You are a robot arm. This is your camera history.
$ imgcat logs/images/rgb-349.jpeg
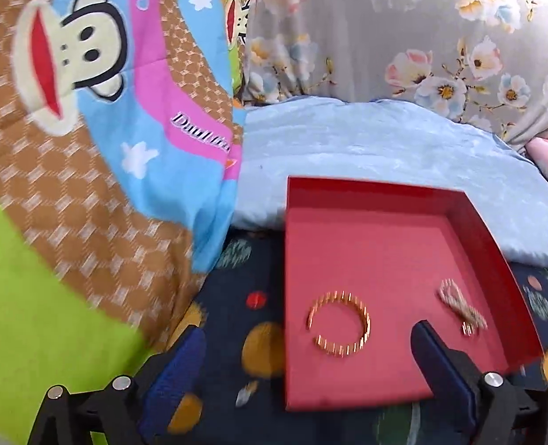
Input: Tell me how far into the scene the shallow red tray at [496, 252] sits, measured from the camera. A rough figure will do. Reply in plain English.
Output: 229 millimeters, roughly.
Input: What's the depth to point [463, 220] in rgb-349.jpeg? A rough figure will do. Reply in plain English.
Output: 294 millimeters or so.
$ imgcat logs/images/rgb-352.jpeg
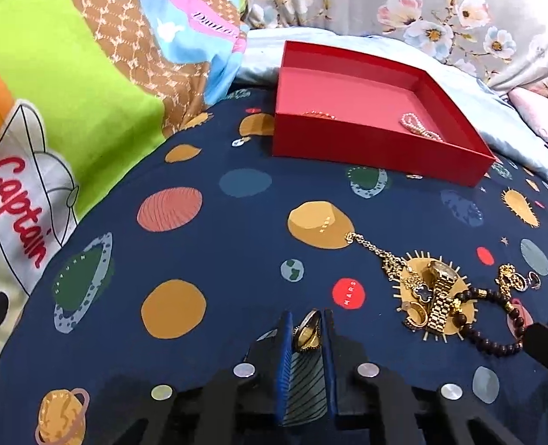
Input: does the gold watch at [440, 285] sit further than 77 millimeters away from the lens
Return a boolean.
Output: true
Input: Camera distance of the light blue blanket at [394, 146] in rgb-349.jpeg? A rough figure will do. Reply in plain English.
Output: Approximately 617 millimeters.
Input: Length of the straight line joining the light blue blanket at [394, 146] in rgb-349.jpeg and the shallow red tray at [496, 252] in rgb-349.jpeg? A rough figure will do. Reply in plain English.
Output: Around 451 millimeters, point to point.
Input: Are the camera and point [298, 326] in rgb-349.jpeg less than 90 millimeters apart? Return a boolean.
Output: false
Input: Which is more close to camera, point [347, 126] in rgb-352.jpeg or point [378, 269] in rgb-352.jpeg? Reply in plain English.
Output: Point [378, 269] in rgb-352.jpeg, I think.
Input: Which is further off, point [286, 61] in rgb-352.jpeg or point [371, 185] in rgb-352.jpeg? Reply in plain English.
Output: Point [286, 61] in rgb-352.jpeg.
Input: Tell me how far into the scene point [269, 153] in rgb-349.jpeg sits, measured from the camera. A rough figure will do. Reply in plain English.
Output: That's 498 millimeters.
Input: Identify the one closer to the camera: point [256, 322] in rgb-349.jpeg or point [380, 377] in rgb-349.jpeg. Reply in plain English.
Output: The nearer one is point [380, 377] in rgb-349.jpeg.
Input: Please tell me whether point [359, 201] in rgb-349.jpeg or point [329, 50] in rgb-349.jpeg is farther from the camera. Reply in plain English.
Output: That's point [329, 50] in rgb-349.jpeg.
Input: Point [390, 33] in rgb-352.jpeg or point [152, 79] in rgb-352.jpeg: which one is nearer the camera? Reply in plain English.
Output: That's point [152, 79] in rgb-352.jpeg.
